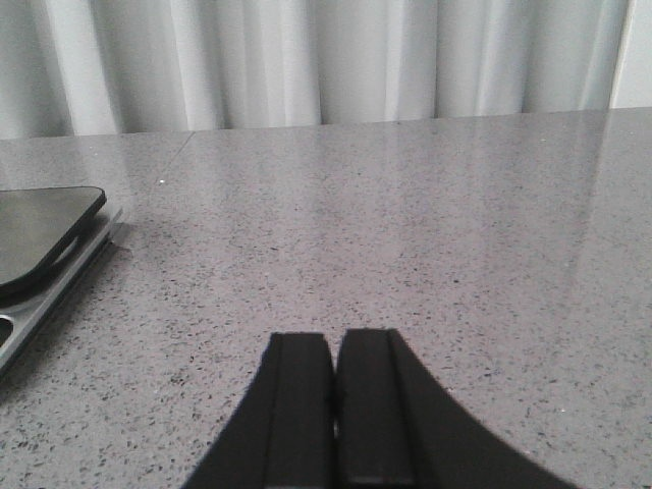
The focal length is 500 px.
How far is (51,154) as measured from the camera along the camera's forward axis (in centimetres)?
59.6

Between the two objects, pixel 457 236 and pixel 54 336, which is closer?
pixel 54 336

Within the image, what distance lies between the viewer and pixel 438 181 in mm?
463

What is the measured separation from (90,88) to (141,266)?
0.418 metres

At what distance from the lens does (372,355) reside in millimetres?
98

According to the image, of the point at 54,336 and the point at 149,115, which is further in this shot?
the point at 149,115

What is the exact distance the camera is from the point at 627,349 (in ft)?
0.805

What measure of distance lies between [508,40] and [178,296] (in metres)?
0.561

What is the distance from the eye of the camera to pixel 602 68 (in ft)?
2.229

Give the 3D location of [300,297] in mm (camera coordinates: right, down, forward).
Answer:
(-13, 39, 297)

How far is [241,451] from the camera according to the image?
0.232ft

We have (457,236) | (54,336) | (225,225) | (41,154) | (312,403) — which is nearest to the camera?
(312,403)

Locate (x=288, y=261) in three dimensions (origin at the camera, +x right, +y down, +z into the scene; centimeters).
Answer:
(-2.3, 1.9, 33.9)

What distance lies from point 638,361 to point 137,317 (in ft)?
0.849

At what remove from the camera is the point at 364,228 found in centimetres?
38.0

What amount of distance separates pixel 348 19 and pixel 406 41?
0.268ft

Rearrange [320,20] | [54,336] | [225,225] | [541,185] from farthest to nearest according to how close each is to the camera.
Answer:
1. [320,20]
2. [541,185]
3. [225,225]
4. [54,336]

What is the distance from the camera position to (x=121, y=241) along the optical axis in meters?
0.377

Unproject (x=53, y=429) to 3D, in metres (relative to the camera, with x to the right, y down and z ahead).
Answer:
(-0.114, 0.083, 0.215)

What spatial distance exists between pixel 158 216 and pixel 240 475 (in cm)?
37.7

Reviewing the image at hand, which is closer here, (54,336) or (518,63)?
(54,336)

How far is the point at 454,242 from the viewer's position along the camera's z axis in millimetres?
353

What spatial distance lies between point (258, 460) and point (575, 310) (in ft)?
0.835
